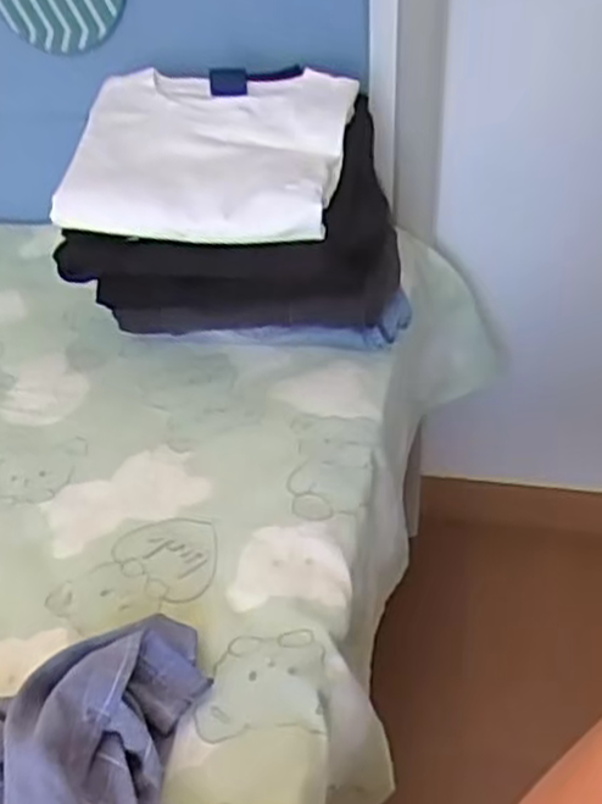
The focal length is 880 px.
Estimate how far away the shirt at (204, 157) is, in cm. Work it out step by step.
Opposite edges: (70, 161), (343, 159)
Physical size ~ 27.5 cm
Size in the image = sqrt((343 - 70)**2 + (161 - 159)**2) = 273 px
Depth = focal length * physical size / size in the image = 880 * 27.5 / 273 = 88.6 cm
